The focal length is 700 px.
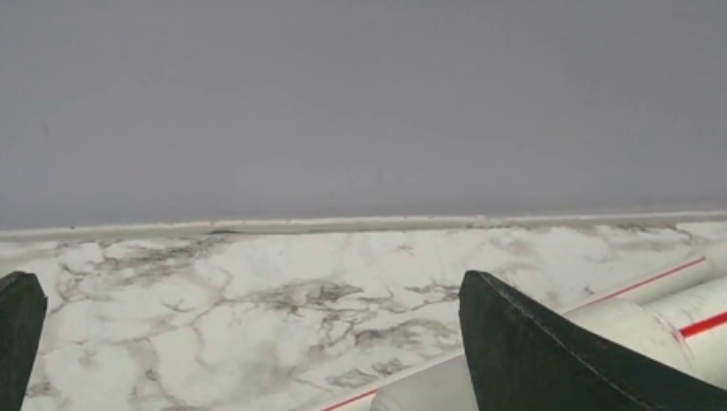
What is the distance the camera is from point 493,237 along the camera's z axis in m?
0.707

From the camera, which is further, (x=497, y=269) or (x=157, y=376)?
(x=497, y=269)

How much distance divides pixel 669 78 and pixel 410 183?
23.8 centimetres

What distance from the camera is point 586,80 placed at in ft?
2.014

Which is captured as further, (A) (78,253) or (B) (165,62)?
(A) (78,253)

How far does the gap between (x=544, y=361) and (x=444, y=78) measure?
0.509 metres

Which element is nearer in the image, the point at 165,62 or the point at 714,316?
the point at 714,316

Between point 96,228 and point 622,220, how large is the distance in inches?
20.84

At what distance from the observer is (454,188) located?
0.696 metres

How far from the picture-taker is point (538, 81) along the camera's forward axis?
2.003 feet

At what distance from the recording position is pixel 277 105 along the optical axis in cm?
60.3

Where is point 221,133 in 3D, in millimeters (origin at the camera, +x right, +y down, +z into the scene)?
(-128, -64, 617)

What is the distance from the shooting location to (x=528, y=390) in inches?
4.42

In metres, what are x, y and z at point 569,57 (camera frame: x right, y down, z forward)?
(0.166, -0.122, 0.595)

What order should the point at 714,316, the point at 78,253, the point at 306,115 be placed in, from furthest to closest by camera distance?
the point at 78,253
the point at 306,115
the point at 714,316

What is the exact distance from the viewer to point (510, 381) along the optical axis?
122 mm

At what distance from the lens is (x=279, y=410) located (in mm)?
563

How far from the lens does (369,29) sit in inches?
21.85

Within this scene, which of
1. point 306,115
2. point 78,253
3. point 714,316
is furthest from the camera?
point 78,253

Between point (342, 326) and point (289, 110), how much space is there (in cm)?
19.5

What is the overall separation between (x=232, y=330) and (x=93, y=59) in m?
0.260

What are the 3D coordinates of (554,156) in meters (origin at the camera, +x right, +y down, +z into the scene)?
(0.175, -0.046, 0.676)

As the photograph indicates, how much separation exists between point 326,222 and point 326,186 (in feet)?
0.136
